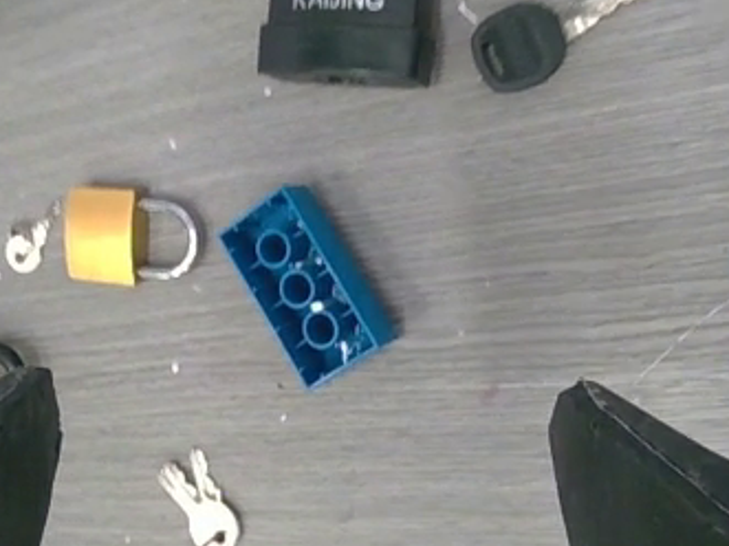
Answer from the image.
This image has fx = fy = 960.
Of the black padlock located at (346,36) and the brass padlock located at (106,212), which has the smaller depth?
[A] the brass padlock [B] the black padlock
B
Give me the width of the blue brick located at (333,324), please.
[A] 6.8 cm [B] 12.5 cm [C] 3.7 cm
C
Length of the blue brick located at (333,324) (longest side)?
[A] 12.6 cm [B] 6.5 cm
B
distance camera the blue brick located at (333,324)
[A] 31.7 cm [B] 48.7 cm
A
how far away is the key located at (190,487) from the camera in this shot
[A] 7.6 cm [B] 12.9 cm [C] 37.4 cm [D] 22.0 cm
C
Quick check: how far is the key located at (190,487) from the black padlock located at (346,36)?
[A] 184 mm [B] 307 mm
A
